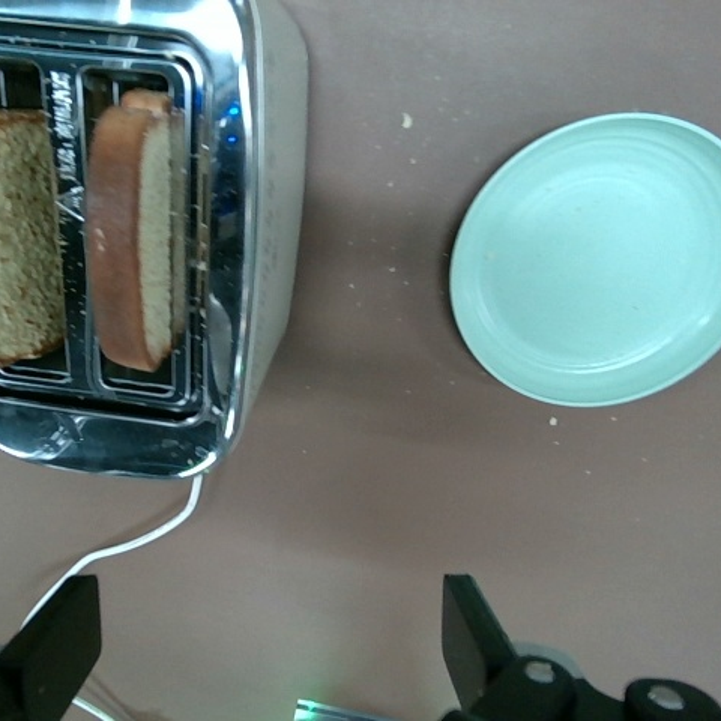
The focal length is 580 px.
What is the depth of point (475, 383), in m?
0.456
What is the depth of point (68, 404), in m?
0.289
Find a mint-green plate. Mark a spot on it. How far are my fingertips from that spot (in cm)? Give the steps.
Where the fingertips would meet: pixel (273, 587), depth ~ 16.4 cm
Mint-green plate: pixel (610, 254), depth ~ 40.0 cm
Forward = object depth - fingertip depth = 40.0 - 16.4 = 23.6 cm
Right of the fingertips ~ 21.8 cm
Down from the fingertips ~ -14.0 cm
Straight-line distance = sqrt(forward**2 + right**2 + down**2) = sqrt(23.6**2 + 21.8**2 + (-14.0)**2) = 35.0 cm
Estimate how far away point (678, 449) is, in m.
0.460
